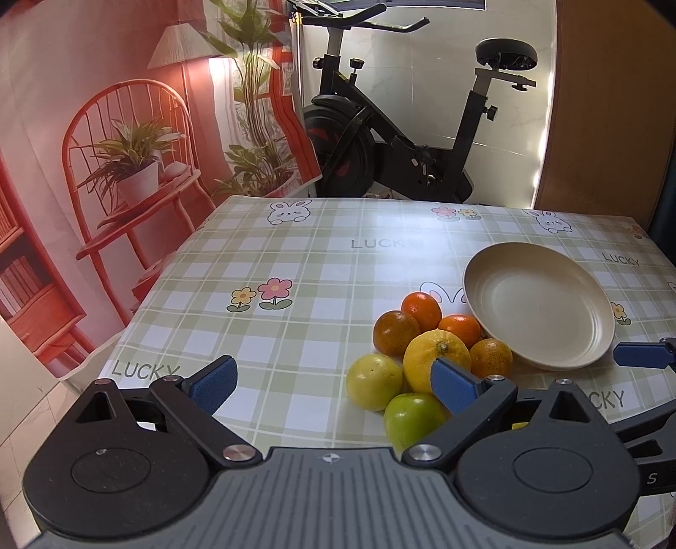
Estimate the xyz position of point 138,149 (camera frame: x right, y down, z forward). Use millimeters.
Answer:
(-493, -347, 636)

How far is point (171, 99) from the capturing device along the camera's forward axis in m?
0.658

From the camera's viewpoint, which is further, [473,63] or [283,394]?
[473,63]

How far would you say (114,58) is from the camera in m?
0.460

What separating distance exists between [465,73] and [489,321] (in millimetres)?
1161

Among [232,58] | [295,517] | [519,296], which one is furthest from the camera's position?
[232,58]

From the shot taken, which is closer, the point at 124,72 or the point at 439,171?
the point at 124,72

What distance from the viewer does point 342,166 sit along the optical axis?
123.9 cm

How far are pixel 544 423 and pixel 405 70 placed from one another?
56.17 inches

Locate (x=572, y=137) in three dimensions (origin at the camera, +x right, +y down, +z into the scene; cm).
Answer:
(50.9, -31.5, 47.0)

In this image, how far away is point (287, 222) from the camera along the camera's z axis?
18.89 inches

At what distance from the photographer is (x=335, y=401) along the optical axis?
0.836 ft

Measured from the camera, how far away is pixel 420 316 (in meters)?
0.284

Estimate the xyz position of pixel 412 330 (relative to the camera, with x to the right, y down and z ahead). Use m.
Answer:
(0.067, 0.037, 0.261)

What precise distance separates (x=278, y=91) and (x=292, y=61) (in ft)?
0.450

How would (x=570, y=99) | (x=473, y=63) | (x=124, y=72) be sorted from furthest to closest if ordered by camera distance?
(x=473, y=63) > (x=124, y=72) > (x=570, y=99)

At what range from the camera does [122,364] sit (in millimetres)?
291

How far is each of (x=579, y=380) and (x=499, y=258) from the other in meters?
0.179

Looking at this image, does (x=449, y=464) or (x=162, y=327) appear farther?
(x=162, y=327)

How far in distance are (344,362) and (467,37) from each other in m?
1.277

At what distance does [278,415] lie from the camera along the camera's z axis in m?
0.247

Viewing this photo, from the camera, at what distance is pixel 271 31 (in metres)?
0.804

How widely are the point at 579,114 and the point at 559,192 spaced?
0.644ft
